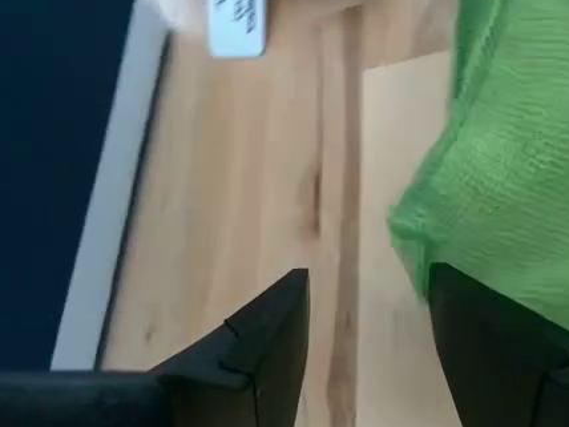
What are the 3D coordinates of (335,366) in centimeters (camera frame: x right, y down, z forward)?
(1.9, 5.5, 15.2)

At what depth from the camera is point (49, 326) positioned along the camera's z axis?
0.618ft

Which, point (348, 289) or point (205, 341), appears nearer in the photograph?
point (205, 341)

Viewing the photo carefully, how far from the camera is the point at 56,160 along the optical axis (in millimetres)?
184

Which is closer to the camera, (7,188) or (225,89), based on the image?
(7,188)

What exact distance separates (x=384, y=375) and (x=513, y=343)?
86 millimetres

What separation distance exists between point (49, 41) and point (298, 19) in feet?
0.33

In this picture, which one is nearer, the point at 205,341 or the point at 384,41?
the point at 205,341

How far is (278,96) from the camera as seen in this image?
0.631ft

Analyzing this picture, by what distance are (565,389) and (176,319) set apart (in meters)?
0.17

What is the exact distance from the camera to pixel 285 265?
17.2 centimetres

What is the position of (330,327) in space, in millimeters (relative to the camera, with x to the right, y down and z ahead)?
(17, 42, 156)

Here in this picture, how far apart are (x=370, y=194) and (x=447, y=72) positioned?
52mm

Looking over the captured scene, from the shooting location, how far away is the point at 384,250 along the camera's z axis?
0.491ft

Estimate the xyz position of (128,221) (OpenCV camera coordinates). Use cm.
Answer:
(-8.0, 0.4, 23.2)

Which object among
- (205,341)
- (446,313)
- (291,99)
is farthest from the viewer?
(291,99)

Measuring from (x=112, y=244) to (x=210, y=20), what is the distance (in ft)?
0.39

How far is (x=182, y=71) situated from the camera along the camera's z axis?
23.1cm

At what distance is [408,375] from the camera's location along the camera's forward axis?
0.14 meters

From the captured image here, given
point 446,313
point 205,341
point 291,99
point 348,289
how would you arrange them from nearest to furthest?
point 205,341
point 446,313
point 348,289
point 291,99

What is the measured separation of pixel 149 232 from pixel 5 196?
0.07 metres

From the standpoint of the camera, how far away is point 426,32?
0.16m

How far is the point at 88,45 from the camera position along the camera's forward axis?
0.630 feet
